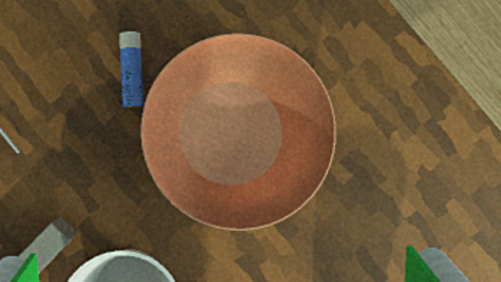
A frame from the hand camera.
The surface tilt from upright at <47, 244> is 90°.
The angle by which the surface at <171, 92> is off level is 60°.
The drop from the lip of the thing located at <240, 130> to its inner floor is 2 inches.
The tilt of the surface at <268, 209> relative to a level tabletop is 68°.
